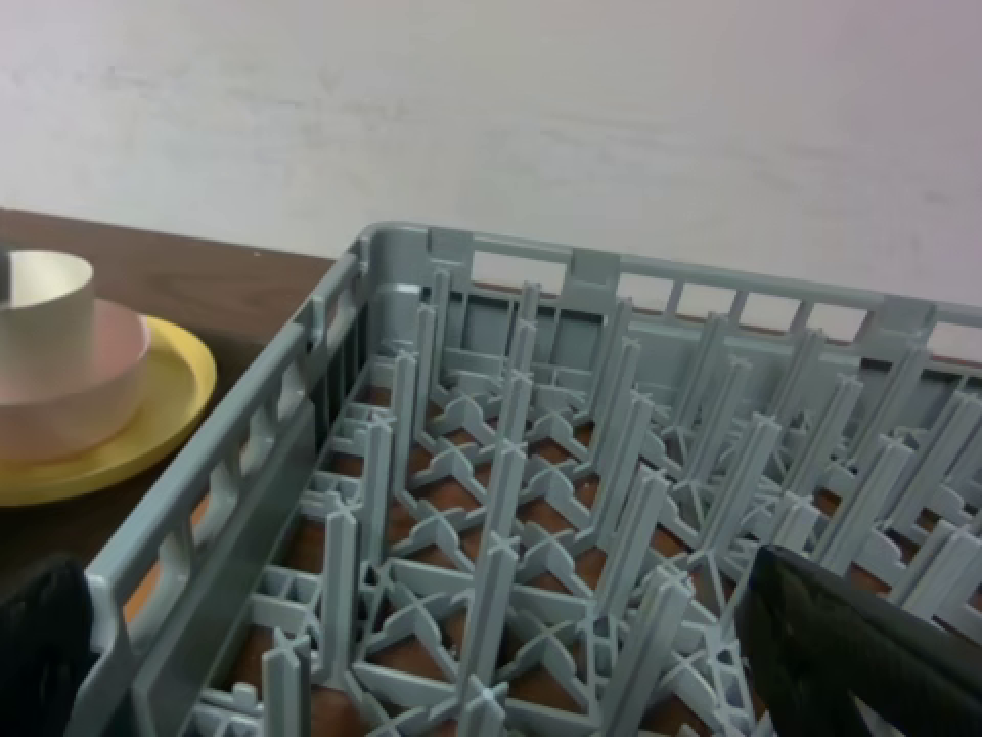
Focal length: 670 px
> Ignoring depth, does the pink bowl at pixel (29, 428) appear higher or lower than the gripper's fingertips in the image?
In the image, the pink bowl at pixel (29, 428) appears higher than the gripper's fingertips.
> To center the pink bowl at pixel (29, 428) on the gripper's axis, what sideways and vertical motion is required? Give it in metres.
The in-plane displacement from the gripper axis to the pink bowl at pixel (29, 428) amounts to 0.186 m left and 0.093 m down.
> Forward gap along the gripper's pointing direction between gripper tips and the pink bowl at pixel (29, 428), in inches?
About 8.3 in, forward only.
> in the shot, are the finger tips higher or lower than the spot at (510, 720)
In the shot, the finger tips appear higher than the spot at (510, 720).
